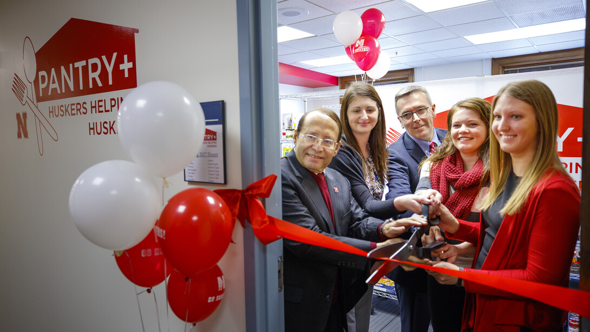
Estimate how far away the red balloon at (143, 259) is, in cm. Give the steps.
Edge pixels: (134, 246), (158, 284)
Actual span ≈ 17.6 cm
Apparent span = √((158 − 134)² + (284 − 246)²) = 45 px
Focal length ≈ 370 px
Distance from the camera = focal length × actual span / apparent span = 370 × 17.6 / 45 = 144.7 cm
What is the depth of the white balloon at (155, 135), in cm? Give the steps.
Edge pixels: (160, 81), (160, 177)
Actual span ≈ 30.0 cm
Apparent span = 177 − 81 = 96 px
Distance from the camera = focal length × actual span / apparent span = 370 × 30.0 / 96 = 115.6 cm
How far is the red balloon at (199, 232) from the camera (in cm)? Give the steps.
Edge pixels: (175, 194), (211, 267)
Actual span ≈ 25.7 cm
Apparent span = √((211 − 175)² + (267 − 194)²) = 81 px
Distance from the camera = focal length × actual span / apparent span = 370 × 25.7 / 81 = 117.4 cm
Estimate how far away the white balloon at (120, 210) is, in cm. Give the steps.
Edge pixels: (68, 205), (161, 205)
Actual span ≈ 28.7 cm
Apparent span = 161 − 68 = 93 px
Distance from the camera = focal length × actual span / apparent span = 370 × 28.7 / 93 = 114.2 cm
